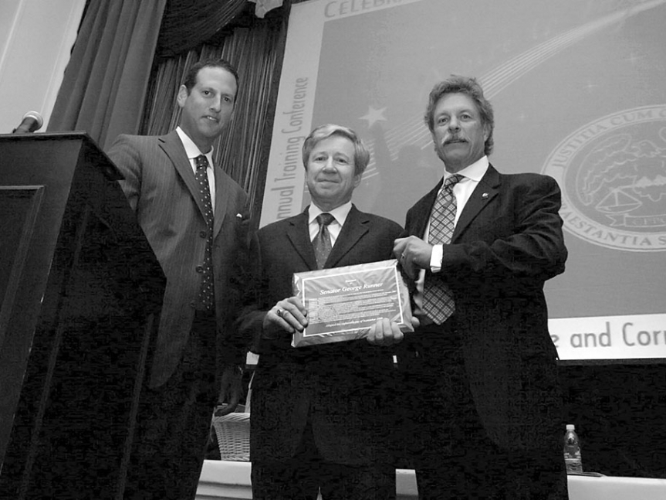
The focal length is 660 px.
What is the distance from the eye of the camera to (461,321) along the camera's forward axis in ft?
4.54

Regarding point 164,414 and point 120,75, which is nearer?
point 164,414

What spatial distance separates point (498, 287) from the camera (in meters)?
1.39

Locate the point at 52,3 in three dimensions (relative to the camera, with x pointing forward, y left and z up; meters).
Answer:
(4.28, 1.82, 1.59)

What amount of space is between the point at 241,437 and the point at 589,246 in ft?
4.77

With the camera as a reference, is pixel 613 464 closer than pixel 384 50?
Yes

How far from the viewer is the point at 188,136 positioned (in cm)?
185

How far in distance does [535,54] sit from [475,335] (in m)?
1.91

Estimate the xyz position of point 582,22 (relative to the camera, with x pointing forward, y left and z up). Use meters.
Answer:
(2.83, -1.07, 0.97)

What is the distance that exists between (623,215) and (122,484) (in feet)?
6.59

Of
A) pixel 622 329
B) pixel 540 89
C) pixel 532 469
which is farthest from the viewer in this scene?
pixel 540 89

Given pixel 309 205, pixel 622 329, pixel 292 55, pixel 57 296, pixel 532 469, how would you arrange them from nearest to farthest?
pixel 57 296 → pixel 532 469 → pixel 309 205 → pixel 622 329 → pixel 292 55

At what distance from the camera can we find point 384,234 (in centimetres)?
163

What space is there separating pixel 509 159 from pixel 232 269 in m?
1.51

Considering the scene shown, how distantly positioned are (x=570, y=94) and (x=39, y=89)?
313cm

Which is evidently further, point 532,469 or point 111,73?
point 111,73

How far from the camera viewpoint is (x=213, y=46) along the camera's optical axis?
159 inches

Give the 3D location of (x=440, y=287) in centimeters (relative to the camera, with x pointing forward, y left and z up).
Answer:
(147, -24, -8)

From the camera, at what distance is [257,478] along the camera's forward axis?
4.59 ft

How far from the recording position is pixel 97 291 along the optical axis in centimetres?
111

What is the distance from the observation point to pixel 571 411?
2.49 metres

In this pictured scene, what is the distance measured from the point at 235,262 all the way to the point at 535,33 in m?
1.94

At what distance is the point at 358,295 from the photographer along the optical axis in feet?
4.71
